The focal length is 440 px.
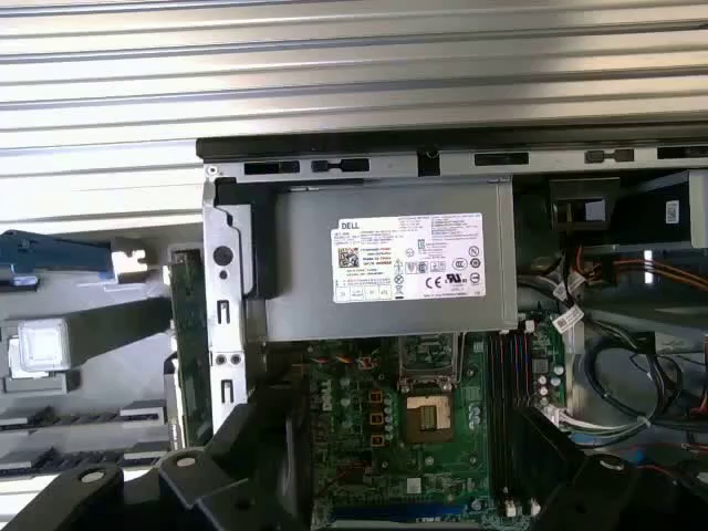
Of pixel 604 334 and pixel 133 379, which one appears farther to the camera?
pixel 133 379

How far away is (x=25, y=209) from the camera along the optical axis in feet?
1.234

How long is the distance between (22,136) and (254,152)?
29.8 cm

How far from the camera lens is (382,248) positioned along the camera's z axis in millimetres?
223

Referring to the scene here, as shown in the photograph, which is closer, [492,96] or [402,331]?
[402,331]

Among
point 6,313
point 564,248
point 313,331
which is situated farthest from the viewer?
point 6,313

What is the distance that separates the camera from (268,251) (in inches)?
8.52

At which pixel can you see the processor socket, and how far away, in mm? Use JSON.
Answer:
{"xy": [429, 414], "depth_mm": 366}

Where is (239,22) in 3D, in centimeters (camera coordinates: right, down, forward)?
(-9.9, -21.3, 37.3)

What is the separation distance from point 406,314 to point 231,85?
0.889 feet

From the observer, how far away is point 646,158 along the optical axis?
215 millimetres

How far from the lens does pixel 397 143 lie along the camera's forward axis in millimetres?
211

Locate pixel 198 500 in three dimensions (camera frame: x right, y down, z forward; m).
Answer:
(-0.030, 0.045, 0.085)

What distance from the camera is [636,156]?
21.4cm

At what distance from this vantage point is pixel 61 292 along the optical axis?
37.0 cm

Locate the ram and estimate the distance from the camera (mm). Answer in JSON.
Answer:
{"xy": [497, 404], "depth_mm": 364}

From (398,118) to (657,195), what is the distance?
20.5 cm

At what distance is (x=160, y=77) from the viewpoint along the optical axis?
1.229 feet

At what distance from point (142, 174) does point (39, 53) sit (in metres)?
0.137
